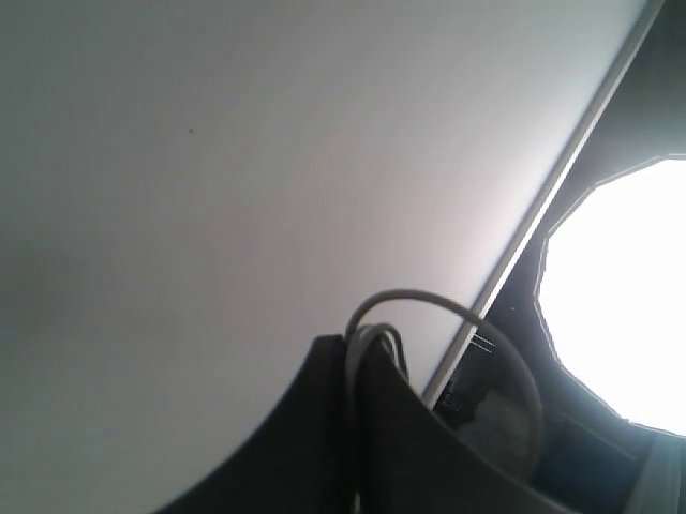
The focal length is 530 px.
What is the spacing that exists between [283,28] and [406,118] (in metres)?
0.315

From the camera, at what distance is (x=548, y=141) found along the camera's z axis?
141.3 cm

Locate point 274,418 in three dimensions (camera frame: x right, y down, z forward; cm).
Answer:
(-1.0, 2.9, 8.2)

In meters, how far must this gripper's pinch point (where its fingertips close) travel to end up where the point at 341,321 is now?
0.856

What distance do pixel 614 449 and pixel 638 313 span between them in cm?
195.6

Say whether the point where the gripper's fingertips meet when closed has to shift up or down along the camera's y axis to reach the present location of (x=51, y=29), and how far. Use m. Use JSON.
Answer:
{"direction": "up", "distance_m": 0.202}

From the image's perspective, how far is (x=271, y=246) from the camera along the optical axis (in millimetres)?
747

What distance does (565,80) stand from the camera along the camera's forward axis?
1337 millimetres

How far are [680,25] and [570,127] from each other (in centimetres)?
208.6

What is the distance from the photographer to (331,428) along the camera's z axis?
0.081 metres

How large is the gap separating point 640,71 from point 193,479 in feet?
10.496

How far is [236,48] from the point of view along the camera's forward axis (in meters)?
0.587

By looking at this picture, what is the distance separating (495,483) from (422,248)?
1049mm

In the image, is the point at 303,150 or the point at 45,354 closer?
the point at 45,354

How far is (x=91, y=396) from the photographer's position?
60.9 cm

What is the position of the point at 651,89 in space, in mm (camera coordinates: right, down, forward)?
(1721, -799, 2962)

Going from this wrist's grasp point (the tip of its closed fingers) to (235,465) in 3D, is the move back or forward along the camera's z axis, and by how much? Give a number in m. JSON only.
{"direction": "back", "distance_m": 0.050}

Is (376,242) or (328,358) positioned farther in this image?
(376,242)

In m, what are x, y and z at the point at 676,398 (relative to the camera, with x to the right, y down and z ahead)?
(1.062, 0.525, 1.686)

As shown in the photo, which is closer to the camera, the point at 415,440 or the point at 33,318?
the point at 415,440

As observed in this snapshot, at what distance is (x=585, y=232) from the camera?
195.6 centimetres

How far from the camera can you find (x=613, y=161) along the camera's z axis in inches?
115.93

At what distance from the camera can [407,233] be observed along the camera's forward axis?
1027 millimetres

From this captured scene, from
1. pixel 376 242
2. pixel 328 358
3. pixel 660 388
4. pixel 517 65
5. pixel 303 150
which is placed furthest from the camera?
pixel 660 388

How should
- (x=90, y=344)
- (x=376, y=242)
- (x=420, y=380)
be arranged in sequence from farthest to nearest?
(x=420, y=380) > (x=376, y=242) > (x=90, y=344)

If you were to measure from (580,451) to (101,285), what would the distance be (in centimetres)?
352.1

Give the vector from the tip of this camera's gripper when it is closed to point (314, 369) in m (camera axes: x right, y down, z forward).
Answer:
(-0.007, -0.007, -0.022)
